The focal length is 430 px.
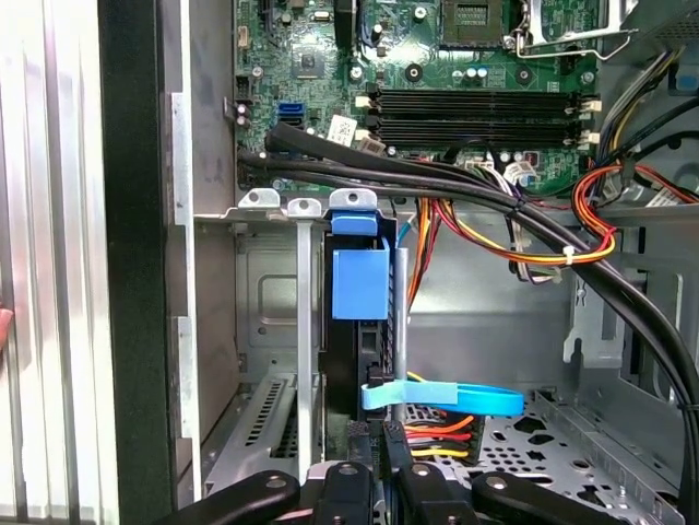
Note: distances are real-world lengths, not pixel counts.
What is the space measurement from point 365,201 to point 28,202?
11.27 inches

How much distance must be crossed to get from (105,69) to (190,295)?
0.08 meters

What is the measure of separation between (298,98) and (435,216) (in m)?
0.13

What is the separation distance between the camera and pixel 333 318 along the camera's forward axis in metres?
0.16

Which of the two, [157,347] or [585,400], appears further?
[585,400]

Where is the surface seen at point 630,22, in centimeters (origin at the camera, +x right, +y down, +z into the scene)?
(17.5, -15.2, 26.6)

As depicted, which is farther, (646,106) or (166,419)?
(646,106)

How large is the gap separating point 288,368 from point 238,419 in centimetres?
6.2

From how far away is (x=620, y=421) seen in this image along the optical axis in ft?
0.88

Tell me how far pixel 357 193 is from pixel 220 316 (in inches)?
5.90

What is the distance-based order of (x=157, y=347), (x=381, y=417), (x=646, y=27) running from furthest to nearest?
1. (x=646, y=27)
2. (x=381, y=417)
3. (x=157, y=347)

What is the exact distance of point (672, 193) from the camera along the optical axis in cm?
25.7

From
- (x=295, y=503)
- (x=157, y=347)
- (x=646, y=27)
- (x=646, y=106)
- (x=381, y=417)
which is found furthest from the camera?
(x=646, y=106)

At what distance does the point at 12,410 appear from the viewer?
32.6 centimetres

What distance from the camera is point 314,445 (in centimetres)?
17.1

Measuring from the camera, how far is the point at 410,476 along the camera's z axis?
0.11 m

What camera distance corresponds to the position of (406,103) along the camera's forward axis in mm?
287

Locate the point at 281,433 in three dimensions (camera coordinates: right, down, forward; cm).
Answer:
(-3.6, 8.8, 22.8)

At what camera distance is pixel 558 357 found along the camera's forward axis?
0.33m

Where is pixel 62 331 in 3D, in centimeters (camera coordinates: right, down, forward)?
(-21.6, 4.8, 32.2)

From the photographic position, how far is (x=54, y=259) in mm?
316

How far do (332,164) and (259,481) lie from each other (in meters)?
0.16

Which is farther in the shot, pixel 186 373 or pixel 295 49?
pixel 295 49
